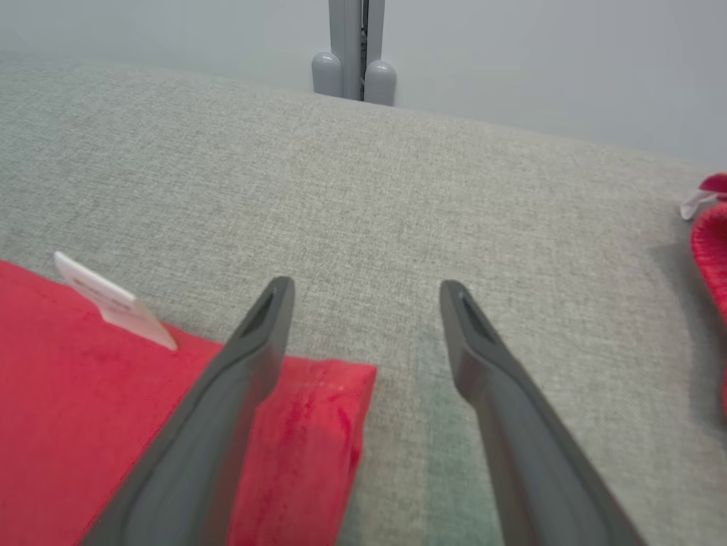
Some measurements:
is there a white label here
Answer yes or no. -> Yes.
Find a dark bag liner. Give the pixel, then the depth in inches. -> Not found.
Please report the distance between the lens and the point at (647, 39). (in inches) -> 14.2 inches.
